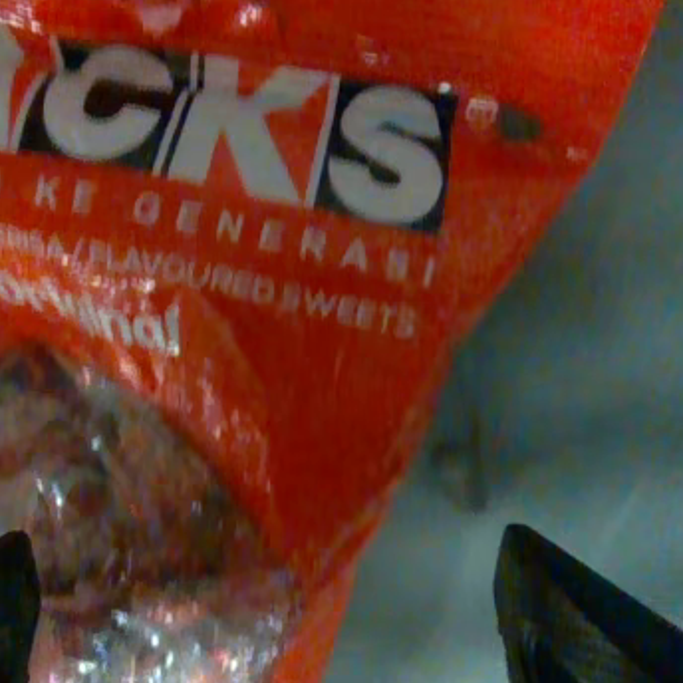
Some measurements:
<question>Up or down relative to the camera picture to get the arm pointing at the snack packet @ [211, 181]? Answer in a sentence.</question>
<answer>The gripper, to aim squarely at the snack packet @ [211, 181], must move in the image up.</answer>
<question>In the approach direction, what's the distance between the fingertips and the snack packet @ [211, 181]? Answer in a sentence.</question>
<answer>The approach depth from the fingertips to the snack packet @ [211, 181] is about 0.9 cm.</answer>
<question>I need to line up with the snack packet @ [211, 181]. How far sideways? Answer in a sentence.</question>
<answer>To line the gripper up with the snack packet @ [211, 181], it needs to move 0.6 cm to the left.</answer>
